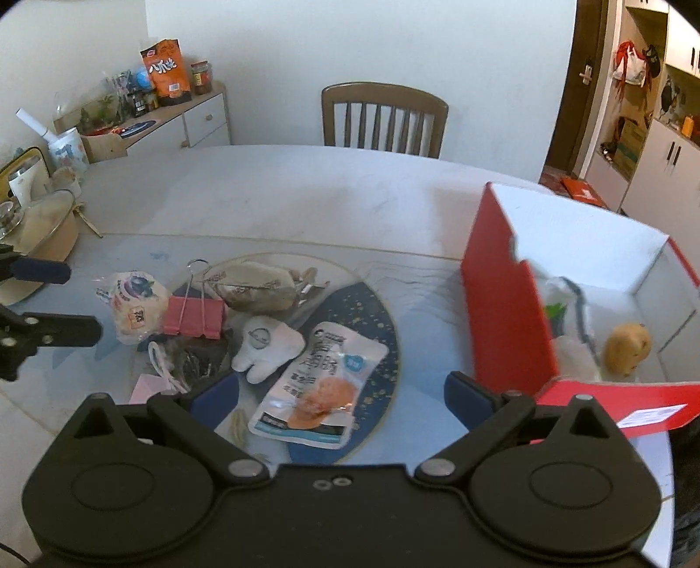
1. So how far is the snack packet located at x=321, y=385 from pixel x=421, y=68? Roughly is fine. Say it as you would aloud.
One hundred twelve centimetres.
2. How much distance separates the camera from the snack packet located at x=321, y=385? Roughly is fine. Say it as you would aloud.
Twenty-three centimetres.
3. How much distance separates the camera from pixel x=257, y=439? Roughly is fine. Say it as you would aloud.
Twenty-two centimetres.
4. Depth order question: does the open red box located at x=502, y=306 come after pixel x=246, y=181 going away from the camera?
No.
